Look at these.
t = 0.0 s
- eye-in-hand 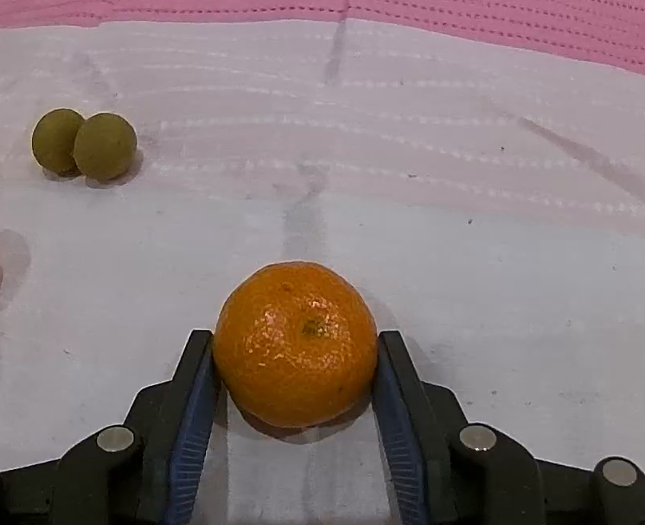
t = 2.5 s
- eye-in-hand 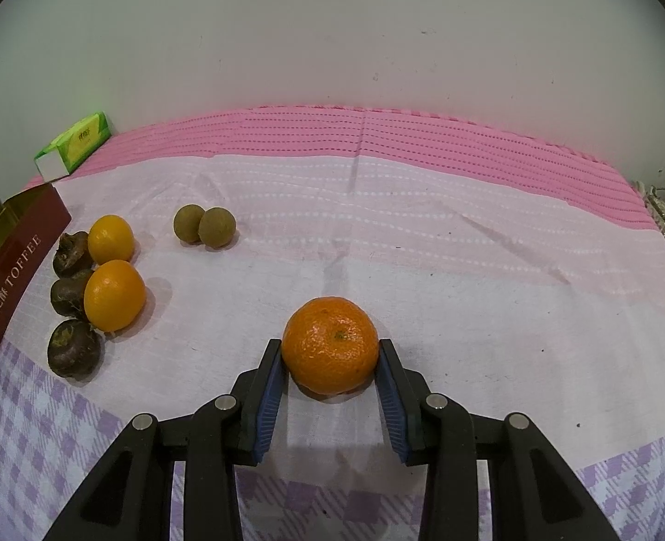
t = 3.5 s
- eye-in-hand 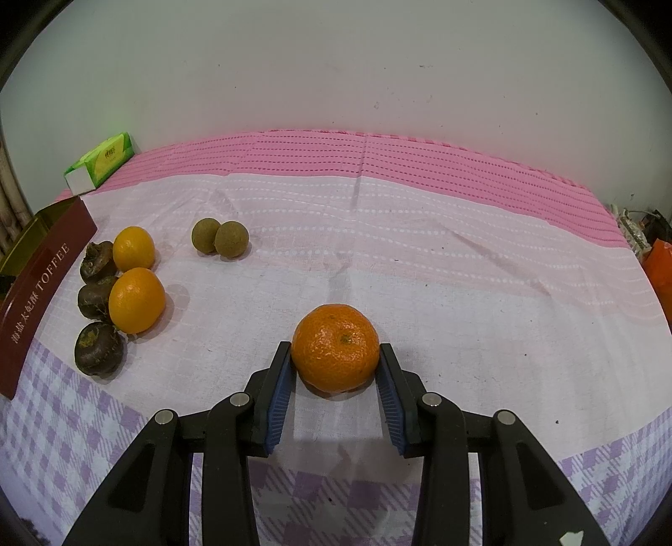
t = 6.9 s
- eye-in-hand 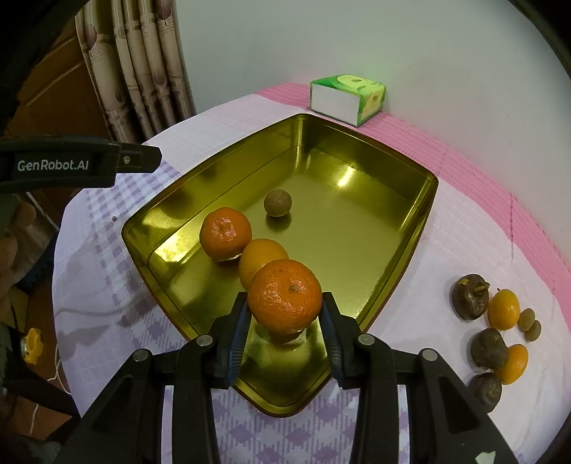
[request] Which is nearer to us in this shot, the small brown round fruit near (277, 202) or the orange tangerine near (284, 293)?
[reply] the orange tangerine
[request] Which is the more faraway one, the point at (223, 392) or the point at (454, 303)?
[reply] the point at (454, 303)
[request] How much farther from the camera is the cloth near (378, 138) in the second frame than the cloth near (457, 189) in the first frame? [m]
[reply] 0.107 m
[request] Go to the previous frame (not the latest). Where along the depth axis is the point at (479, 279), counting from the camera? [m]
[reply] 0.159 m
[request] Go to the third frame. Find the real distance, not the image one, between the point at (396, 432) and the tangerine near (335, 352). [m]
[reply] 0.040 m
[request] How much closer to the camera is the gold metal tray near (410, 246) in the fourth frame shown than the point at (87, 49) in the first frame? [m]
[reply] 0.094 m
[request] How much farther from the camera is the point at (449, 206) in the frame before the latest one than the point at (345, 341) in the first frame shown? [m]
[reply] 0.112 m
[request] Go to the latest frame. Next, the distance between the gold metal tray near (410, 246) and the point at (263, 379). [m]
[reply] 0.134 m
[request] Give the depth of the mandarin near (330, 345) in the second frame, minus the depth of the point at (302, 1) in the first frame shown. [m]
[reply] -0.150 m
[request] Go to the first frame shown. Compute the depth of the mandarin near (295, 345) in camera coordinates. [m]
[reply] 0.102 m
